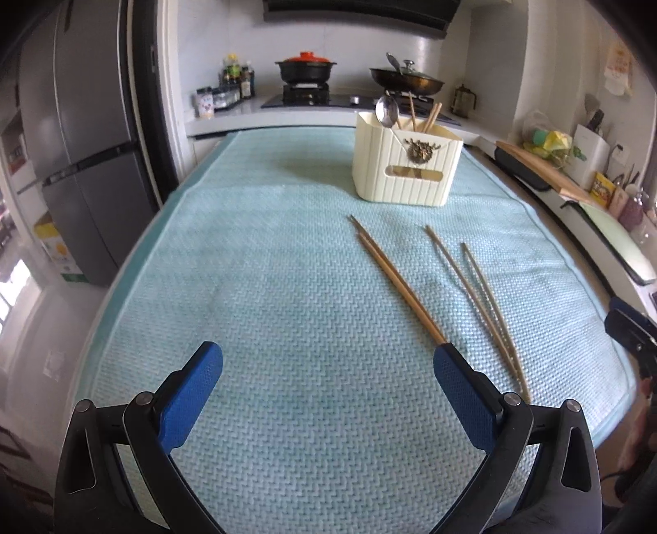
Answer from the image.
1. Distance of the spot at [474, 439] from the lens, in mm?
63 millimeters
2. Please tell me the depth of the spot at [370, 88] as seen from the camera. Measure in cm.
104.5 centimeters
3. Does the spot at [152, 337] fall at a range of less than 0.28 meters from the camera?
yep
